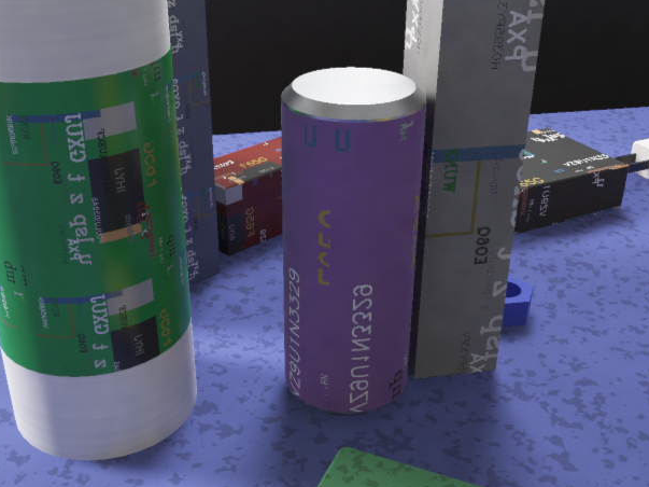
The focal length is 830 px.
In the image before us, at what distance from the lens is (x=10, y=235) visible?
0.278 m

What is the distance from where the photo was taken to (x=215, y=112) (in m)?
0.837

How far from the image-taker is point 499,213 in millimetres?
338

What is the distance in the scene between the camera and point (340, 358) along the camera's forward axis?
1.078 ft

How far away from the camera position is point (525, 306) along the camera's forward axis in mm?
404

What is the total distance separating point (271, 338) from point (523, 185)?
183mm

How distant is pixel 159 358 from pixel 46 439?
2.18 inches

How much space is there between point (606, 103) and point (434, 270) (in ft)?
2.152

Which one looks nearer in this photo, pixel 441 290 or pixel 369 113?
pixel 369 113

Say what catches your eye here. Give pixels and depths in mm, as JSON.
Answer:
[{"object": "can", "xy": [350, 234], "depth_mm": 303}]

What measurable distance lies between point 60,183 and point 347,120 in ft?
0.317

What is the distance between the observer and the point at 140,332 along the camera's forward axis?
0.304m

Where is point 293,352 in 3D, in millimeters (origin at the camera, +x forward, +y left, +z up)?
(342, 13, -45)

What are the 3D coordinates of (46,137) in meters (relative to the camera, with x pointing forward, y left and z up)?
(0.259, 0.087, 0.033)

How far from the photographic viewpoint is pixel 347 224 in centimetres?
30.1

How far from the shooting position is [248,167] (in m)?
0.473

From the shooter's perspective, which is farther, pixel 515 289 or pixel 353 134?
pixel 515 289
